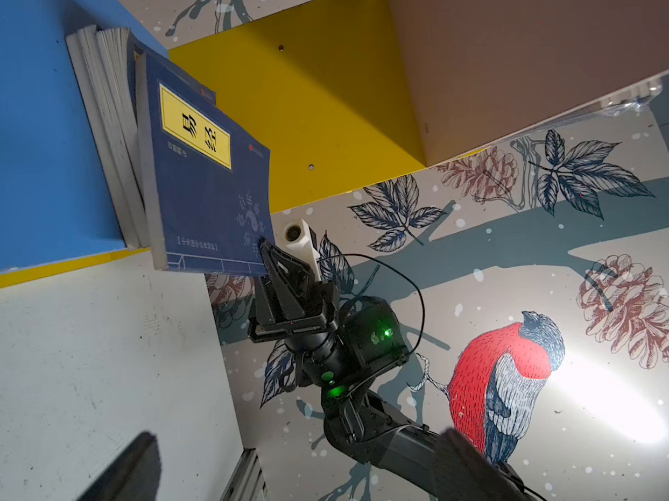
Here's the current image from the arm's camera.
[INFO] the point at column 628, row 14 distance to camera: 139 millimetres.
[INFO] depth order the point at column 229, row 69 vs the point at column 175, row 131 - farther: The point at column 229, row 69.
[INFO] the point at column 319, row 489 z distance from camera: 788 millimetres.
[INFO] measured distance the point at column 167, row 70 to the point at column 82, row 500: 235 millimetres.
